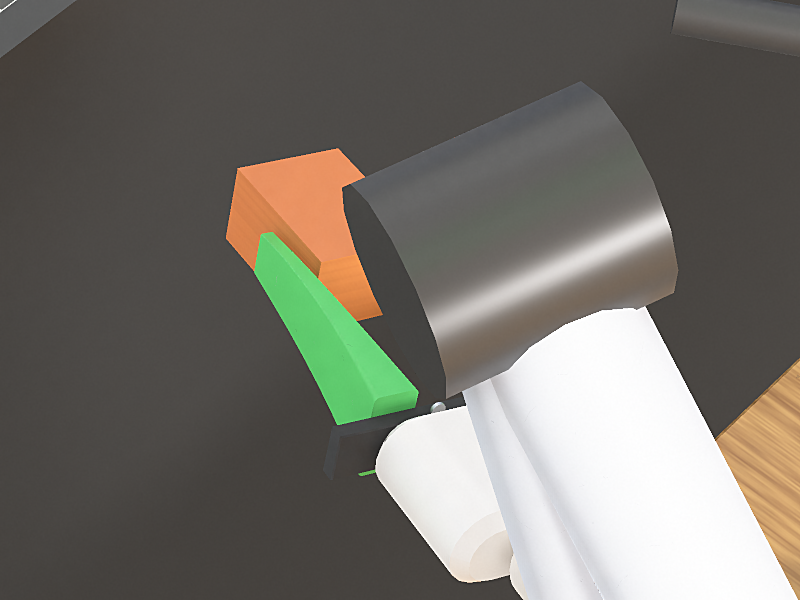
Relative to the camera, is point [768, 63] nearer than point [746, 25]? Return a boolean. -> False
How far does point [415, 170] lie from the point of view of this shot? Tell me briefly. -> 59.6 cm or so.
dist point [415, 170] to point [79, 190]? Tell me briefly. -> Somewhere around 53.6 cm.
